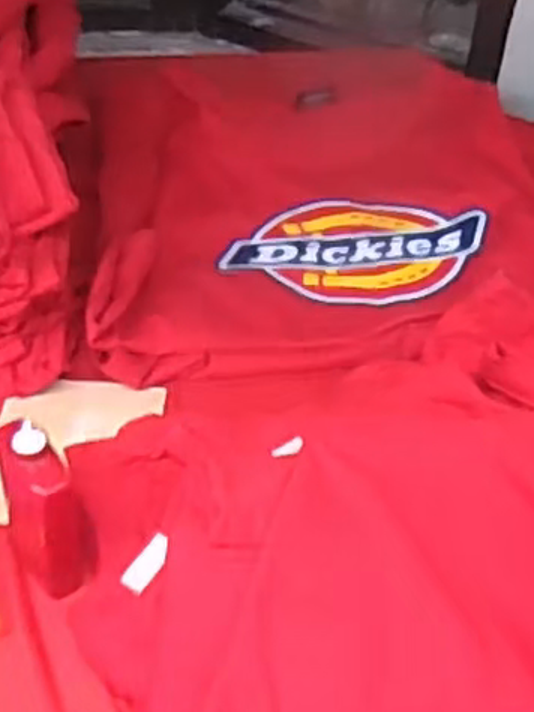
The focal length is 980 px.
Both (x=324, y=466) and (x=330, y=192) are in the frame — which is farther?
(x=330, y=192)

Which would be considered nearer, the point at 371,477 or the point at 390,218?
the point at 371,477

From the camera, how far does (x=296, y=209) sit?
84.8 cm

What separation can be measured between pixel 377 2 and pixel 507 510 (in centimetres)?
106.3

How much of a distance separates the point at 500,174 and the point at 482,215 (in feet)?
0.19

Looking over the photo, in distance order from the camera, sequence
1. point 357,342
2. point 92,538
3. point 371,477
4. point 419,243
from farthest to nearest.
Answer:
point 419,243
point 357,342
point 92,538
point 371,477

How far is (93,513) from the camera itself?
22.93 inches

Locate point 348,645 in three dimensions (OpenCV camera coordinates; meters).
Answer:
(0.040, 0.140, 0.468)

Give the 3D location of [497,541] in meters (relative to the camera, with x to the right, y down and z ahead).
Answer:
(0.117, 0.095, 0.488)

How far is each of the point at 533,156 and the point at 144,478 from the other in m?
0.52

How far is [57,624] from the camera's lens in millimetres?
557

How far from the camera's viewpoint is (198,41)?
52.88 inches

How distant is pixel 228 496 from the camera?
509 millimetres

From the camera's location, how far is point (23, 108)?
63.4 cm

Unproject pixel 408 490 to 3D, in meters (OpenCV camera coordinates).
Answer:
(0.075, 0.071, 0.508)

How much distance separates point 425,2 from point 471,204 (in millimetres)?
617

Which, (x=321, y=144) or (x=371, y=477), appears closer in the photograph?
(x=371, y=477)

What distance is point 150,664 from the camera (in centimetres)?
49.6

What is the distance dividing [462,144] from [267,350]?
12.60 inches

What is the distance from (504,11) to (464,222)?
1.199 feet

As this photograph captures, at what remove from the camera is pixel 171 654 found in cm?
48.7

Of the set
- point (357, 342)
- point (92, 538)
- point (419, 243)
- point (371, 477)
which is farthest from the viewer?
point (419, 243)

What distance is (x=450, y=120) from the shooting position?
93.2 centimetres
